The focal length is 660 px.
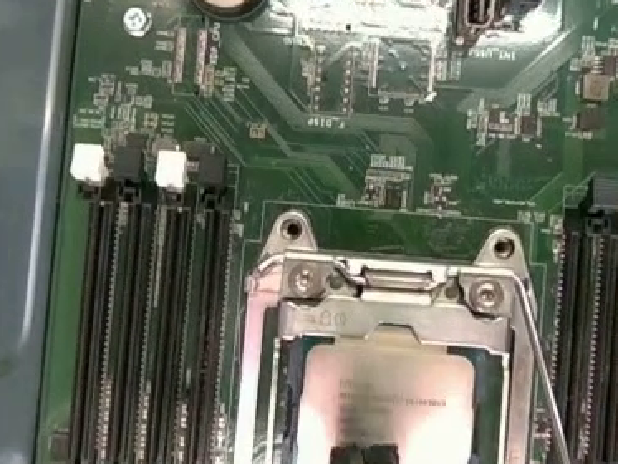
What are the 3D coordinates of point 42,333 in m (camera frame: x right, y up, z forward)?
(-0.070, -0.027, 0.176)

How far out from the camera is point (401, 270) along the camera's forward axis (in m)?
0.168

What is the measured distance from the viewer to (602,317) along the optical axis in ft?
0.552

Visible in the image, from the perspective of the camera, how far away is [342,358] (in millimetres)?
166

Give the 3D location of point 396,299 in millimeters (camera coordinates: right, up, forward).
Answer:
(22, -17, 167)

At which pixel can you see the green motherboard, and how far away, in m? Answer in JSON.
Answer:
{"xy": [343, 145], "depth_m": 0.174}

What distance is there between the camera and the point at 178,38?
175 mm

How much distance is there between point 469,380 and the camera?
0.543ft

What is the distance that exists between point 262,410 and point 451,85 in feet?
0.323

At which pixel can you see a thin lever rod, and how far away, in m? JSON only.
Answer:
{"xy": [554, 413], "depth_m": 0.170}

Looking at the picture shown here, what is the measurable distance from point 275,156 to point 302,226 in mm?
20

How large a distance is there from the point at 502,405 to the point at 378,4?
11.0 cm

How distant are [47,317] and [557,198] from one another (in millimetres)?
139

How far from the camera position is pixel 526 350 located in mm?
170

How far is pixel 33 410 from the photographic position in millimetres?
177

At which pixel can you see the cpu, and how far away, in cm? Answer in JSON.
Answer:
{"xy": [388, 398], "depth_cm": 16.5}

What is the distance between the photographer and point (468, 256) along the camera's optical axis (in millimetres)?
173
